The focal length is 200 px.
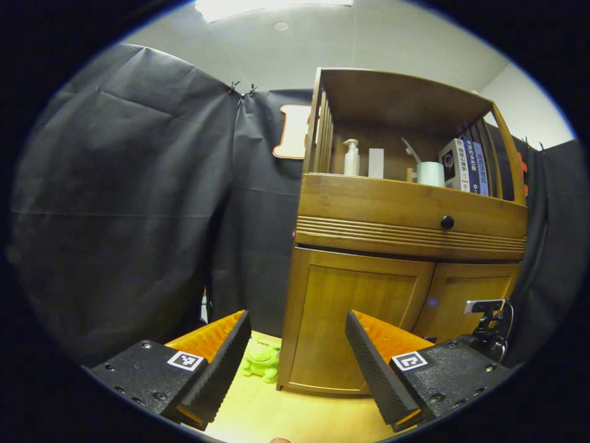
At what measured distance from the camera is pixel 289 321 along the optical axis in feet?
1.147

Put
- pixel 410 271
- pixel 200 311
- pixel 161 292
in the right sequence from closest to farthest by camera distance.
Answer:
pixel 410 271 < pixel 161 292 < pixel 200 311

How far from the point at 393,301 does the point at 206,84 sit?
1.047 metres

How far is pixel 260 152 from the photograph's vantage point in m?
0.803

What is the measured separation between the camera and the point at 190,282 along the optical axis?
1.666ft

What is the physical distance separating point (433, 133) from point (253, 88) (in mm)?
973

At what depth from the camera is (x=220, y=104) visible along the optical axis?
2.266ft

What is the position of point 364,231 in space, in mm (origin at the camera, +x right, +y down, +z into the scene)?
(116, 18, 312)

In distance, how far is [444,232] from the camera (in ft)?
0.885

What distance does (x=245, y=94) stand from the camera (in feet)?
2.807

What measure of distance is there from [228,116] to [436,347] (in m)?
0.978

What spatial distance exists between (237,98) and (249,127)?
0.755 ft

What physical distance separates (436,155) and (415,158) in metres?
0.251

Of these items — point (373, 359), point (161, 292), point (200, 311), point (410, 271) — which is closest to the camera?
point (373, 359)

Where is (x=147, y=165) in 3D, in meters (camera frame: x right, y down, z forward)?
(-0.405, -0.173, 0.407)

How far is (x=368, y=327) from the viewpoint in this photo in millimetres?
110

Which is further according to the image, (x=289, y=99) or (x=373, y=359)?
(x=289, y=99)

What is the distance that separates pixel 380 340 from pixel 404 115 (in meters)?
0.793

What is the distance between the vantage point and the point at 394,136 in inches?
25.73

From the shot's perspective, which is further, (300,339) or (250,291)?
(250,291)

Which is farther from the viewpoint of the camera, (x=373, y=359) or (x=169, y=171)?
(x=169, y=171)

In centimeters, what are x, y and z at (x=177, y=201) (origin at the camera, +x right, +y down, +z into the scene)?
(-34.0, -6.6, 49.7)

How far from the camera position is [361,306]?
31.3 cm
